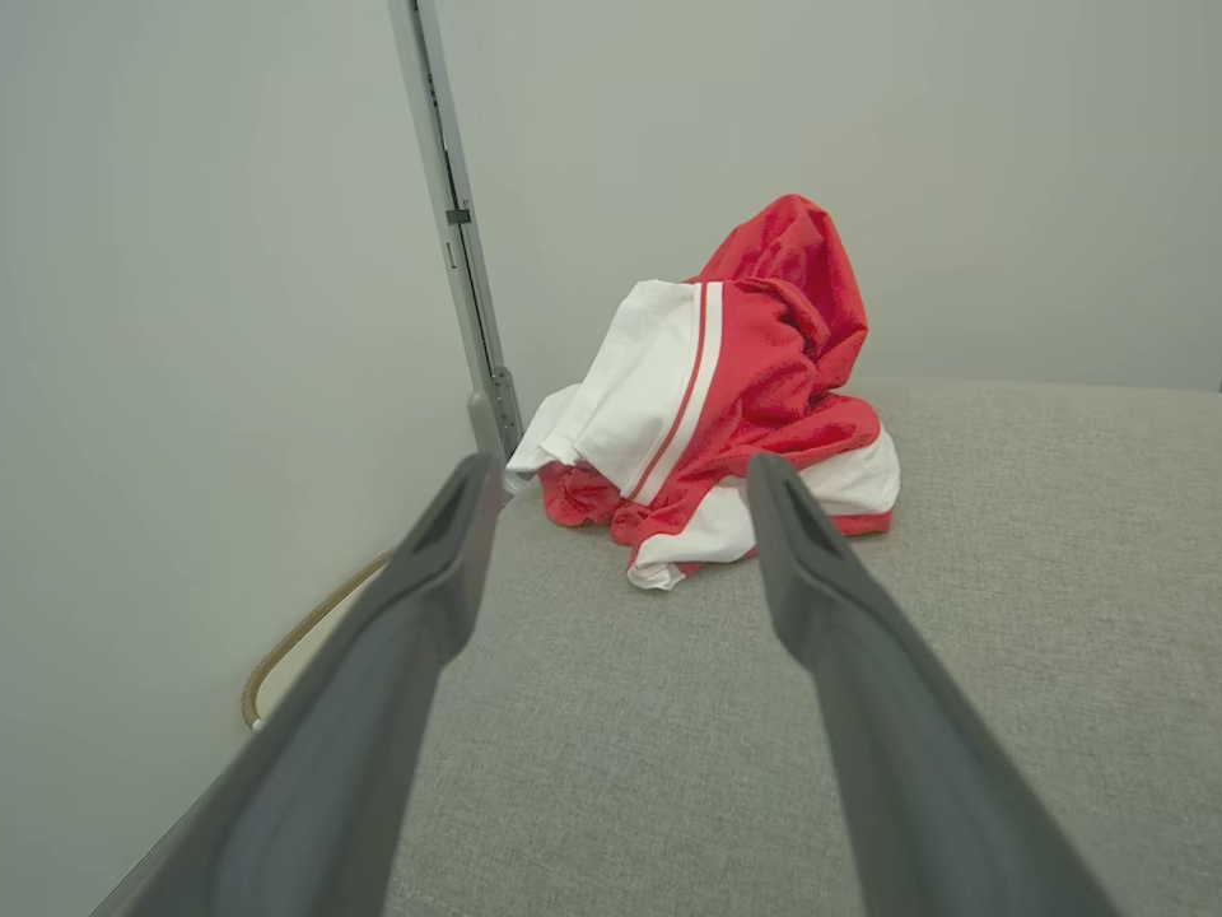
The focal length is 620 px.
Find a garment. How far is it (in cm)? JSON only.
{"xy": [730, 348], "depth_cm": 36.5}
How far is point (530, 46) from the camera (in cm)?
79.0
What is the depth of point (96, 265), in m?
0.455
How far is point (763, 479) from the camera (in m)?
0.101
